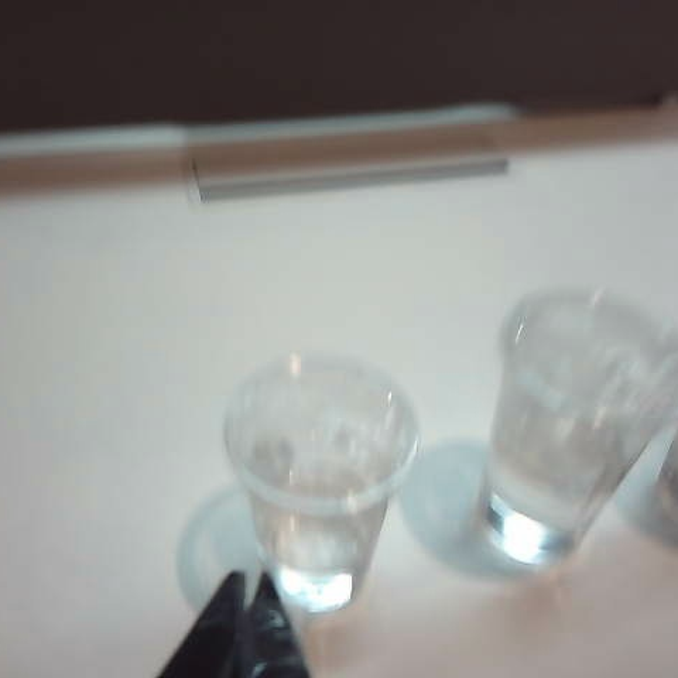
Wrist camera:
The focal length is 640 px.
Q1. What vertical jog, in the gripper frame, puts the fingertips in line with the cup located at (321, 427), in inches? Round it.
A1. down 4in

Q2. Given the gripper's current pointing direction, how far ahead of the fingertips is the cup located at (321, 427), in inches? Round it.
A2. 7in

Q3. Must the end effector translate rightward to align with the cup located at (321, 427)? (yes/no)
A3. yes

